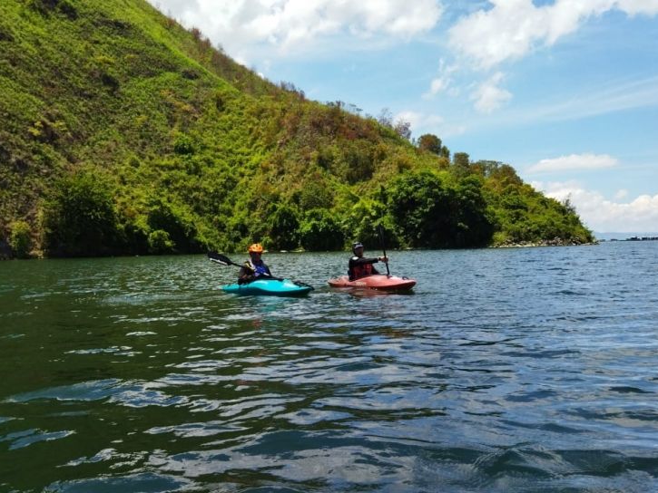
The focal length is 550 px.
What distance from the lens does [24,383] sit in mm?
8138

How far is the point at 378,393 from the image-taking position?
7432 millimetres

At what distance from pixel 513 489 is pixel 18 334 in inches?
453

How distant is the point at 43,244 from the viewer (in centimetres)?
6643

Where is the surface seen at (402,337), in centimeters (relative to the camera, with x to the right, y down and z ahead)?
(155, 192, 1154)

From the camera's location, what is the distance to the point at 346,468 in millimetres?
4990

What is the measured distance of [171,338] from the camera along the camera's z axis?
11.8 m

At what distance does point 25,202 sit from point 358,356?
7380cm

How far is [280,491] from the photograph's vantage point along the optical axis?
4516 millimetres

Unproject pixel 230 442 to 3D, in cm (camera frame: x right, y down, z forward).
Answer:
(-102, 203, 564)

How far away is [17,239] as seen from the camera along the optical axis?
6479cm

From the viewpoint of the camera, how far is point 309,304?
57.8 ft

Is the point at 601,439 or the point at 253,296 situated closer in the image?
the point at 601,439

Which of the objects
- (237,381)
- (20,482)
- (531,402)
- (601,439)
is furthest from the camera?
(237,381)

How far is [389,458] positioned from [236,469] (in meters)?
1.43

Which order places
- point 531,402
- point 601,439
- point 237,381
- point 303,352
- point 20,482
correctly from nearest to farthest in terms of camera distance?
1. point 20,482
2. point 601,439
3. point 531,402
4. point 237,381
5. point 303,352

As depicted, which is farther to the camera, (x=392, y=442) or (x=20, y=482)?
(x=392, y=442)

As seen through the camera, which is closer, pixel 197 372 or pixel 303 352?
pixel 197 372

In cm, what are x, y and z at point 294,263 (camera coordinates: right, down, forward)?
(-284, 139, 4498)

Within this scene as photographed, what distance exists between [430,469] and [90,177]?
77432 mm

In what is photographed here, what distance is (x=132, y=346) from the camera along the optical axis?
36.0ft

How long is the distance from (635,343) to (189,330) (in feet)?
31.0

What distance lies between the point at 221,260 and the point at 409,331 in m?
11.1
